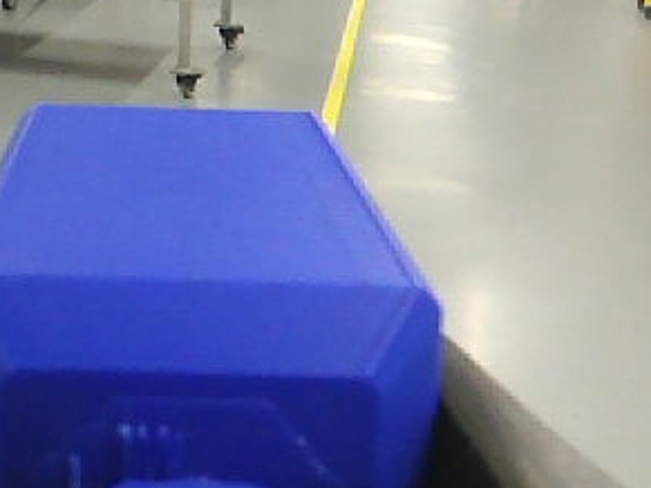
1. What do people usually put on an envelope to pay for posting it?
A postage stamp
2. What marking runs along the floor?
A yellow stripe
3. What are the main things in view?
Blue plastic-looking object, caster wheels, floor, floor line
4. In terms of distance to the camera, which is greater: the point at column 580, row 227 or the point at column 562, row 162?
point at column 562, row 162
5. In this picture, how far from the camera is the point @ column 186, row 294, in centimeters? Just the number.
9.8
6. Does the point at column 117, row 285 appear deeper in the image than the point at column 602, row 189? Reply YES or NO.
NO
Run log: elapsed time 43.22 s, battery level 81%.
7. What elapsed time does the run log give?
The elapsed time is 43.22 s.
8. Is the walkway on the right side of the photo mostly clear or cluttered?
The walkway on the right is mostly clear.
